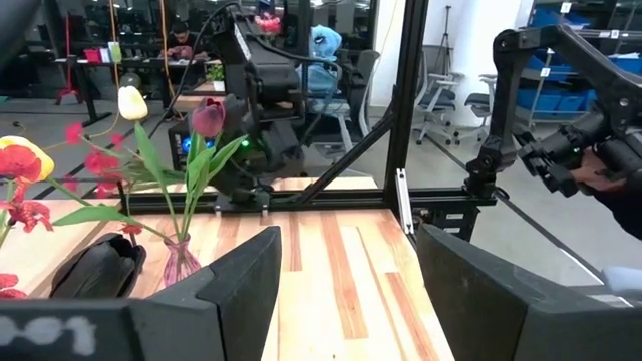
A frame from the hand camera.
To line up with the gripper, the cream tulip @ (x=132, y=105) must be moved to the right in this image.
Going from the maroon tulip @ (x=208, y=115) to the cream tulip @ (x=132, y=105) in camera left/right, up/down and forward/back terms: 123 mm to the left, 26 mm up and 55 mm forward.
